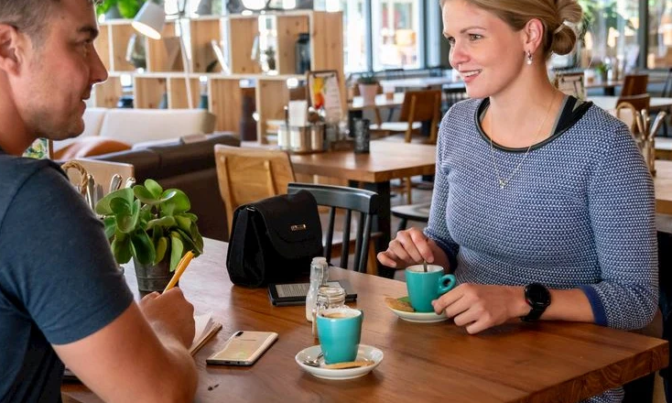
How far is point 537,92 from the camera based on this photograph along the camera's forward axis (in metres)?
2.01

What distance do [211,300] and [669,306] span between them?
886 millimetres

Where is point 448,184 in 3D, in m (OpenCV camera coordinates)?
(0.26, -0.04, 2.24)

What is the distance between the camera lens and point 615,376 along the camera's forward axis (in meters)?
1.50

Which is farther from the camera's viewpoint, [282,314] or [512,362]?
[282,314]

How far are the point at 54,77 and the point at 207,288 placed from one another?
34.8 inches

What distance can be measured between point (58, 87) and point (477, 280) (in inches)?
43.8

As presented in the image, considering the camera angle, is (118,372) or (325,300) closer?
(118,372)

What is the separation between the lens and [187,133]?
21.5 feet

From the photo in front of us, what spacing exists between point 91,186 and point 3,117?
0.95 meters

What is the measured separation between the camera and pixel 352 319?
1479 millimetres

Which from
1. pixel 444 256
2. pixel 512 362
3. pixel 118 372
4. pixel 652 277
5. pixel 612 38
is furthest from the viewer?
pixel 612 38

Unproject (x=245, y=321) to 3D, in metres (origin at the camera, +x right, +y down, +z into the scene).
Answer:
(-0.17, 0.22, 1.79)

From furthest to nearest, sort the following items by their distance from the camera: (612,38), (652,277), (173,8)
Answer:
(612,38), (173,8), (652,277)

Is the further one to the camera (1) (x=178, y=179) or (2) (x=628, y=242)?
(1) (x=178, y=179)

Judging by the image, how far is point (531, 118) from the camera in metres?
2.01

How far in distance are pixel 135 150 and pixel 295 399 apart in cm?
371

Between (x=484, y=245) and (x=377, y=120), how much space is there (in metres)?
6.65

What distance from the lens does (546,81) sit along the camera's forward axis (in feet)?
6.70

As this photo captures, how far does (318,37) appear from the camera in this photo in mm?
6039

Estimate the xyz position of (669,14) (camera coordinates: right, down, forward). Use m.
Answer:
(4.12, -2.31, 11.92)

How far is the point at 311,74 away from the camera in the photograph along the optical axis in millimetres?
4860

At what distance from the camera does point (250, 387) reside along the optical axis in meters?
1.43
